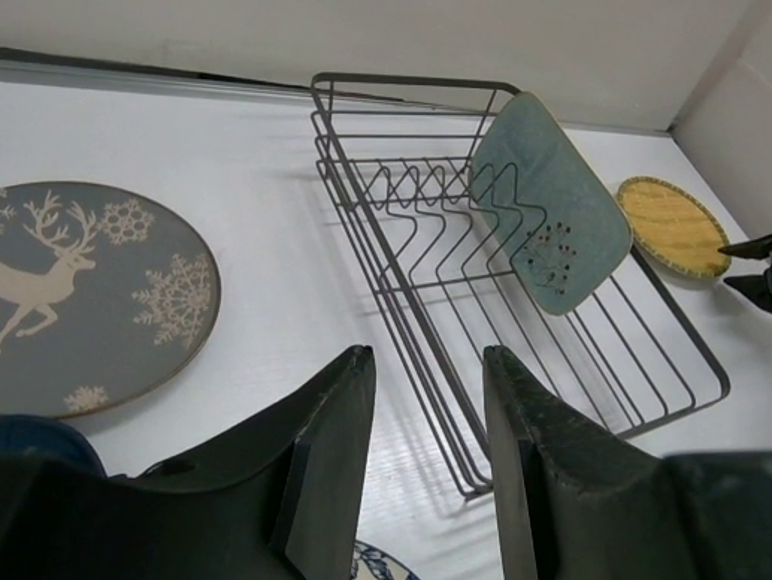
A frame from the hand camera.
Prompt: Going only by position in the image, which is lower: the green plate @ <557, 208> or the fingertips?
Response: In the image, the fingertips appear lower than the green plate @ <557, 208>.

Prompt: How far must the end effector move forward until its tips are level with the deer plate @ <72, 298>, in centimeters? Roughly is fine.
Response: Approx. 19 cm.

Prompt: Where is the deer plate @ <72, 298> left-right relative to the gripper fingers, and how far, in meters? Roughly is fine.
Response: Estimate: 0.27 m to the left.

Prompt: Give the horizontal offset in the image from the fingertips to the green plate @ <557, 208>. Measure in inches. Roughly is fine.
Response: Maybe 4 in to the right.

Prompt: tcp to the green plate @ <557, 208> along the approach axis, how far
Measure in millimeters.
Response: That'd be 326 mm.

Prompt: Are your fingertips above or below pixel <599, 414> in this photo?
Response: In the photo, the fingertips are above pixel <599, 414>.

